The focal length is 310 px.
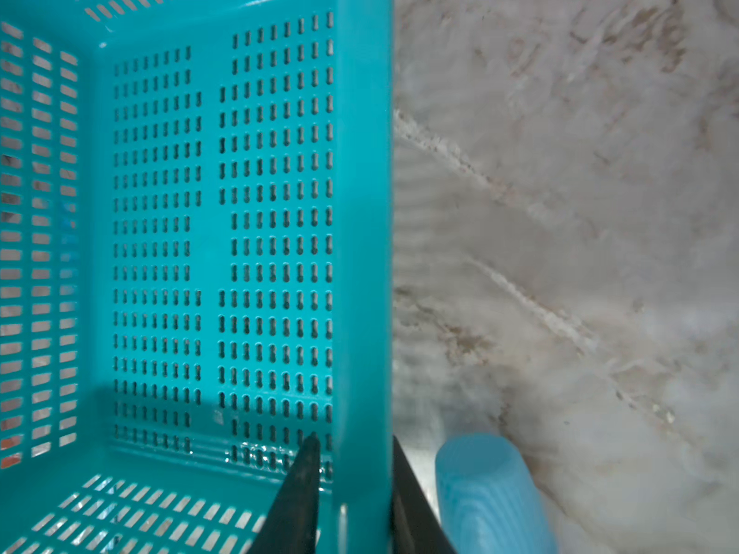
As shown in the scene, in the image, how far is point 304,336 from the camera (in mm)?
171

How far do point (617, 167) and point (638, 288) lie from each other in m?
0.052

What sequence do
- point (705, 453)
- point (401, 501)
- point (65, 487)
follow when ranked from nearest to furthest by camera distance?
1. point (401, 501)
2. point (705, 453)
3. point (65, 487)

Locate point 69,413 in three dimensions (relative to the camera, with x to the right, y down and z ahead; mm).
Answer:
(-188, 80, 183)

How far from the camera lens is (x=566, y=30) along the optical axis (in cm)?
15.4

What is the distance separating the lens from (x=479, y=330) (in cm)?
16.4

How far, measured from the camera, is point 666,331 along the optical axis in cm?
14.7

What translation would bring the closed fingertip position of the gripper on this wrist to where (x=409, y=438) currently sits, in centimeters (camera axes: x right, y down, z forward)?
(2.7, 3.2, 7.7)

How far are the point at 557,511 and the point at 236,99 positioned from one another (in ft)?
0.864

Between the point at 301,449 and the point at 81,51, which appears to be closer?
the point at 301,449

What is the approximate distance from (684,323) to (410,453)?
0.138m

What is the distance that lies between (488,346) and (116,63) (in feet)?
0.911

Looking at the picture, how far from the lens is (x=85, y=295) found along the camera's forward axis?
0.626ft

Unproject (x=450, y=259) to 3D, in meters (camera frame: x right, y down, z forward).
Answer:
(0.042, -0.009, 0.167)

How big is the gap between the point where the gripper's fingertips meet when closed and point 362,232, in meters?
0.064

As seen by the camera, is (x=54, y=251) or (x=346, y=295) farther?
(x=54, y=251)

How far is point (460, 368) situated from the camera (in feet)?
0.544

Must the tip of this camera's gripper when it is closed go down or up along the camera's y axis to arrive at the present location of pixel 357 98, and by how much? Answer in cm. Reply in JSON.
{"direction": "up", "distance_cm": 8.9}

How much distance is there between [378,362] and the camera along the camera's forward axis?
0.071 meters

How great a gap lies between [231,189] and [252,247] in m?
0.035

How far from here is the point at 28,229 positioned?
0.165 metres

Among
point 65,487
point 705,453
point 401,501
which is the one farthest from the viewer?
point 65,487

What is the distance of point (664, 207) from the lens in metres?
0.146

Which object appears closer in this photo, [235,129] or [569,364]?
[569,364]

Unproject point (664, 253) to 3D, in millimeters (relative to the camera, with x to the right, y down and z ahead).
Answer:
(130, -10, 147)

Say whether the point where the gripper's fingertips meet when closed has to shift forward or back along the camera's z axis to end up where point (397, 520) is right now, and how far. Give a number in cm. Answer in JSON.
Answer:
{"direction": "back", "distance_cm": 2.7}

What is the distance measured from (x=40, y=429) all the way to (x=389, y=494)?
8.84 inches
